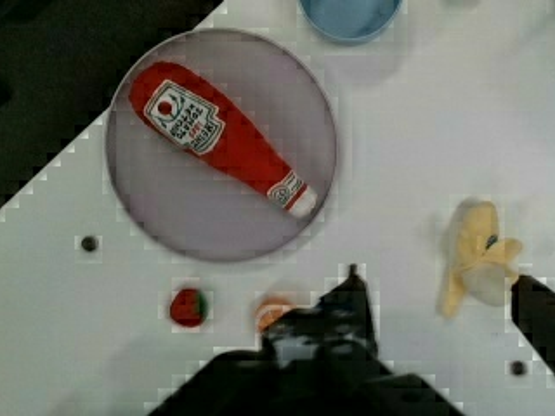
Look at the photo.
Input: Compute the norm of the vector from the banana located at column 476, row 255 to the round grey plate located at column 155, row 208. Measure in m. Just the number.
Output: 0.356
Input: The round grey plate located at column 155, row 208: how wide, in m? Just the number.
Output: 0.249
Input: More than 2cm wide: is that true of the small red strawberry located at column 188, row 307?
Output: Yep
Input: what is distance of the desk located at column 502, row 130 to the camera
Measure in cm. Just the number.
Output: 60.4
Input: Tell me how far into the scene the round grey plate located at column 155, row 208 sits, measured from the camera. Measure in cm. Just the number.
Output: 58.3
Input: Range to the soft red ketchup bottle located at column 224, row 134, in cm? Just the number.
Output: 54.0
